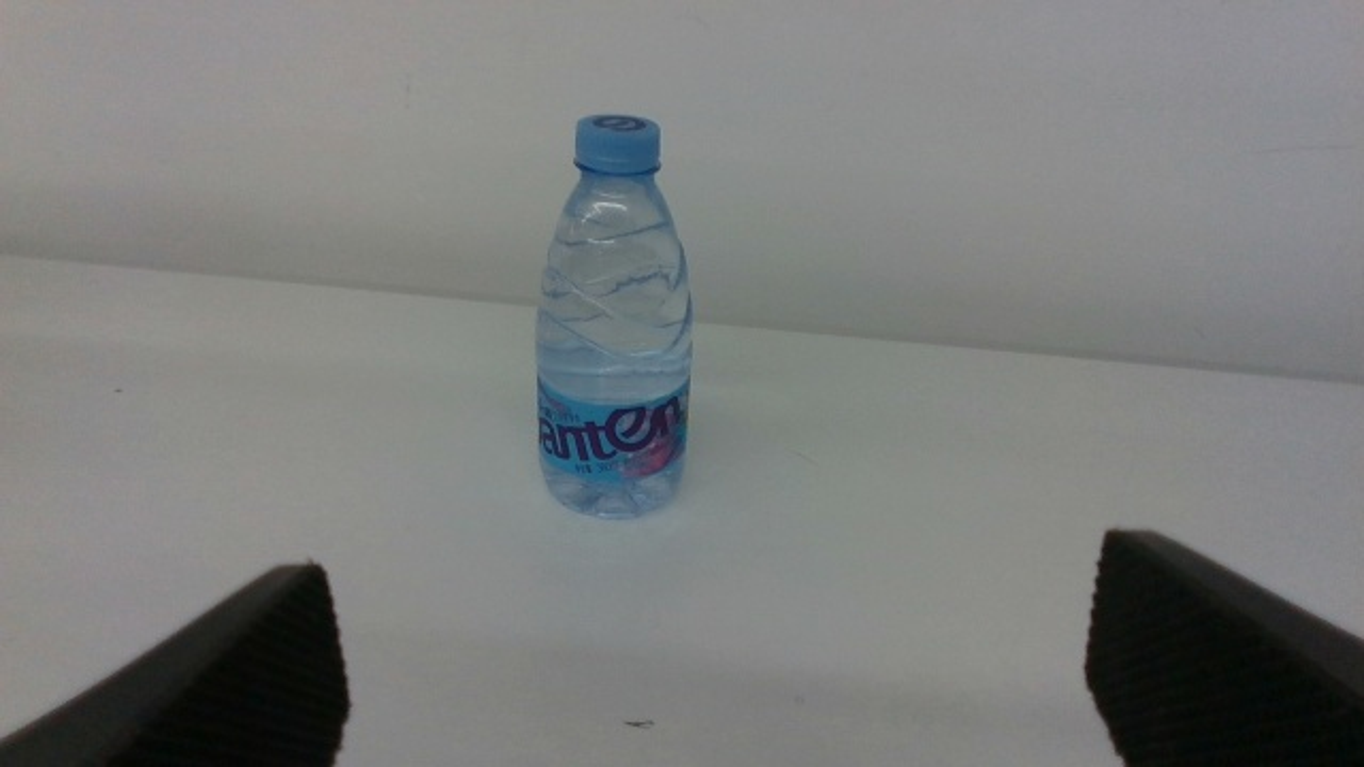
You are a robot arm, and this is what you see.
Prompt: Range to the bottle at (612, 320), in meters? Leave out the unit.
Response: 0.358

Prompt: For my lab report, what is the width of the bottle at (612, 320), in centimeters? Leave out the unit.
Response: 6.0

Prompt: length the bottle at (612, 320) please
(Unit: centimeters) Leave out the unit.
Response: 16.2

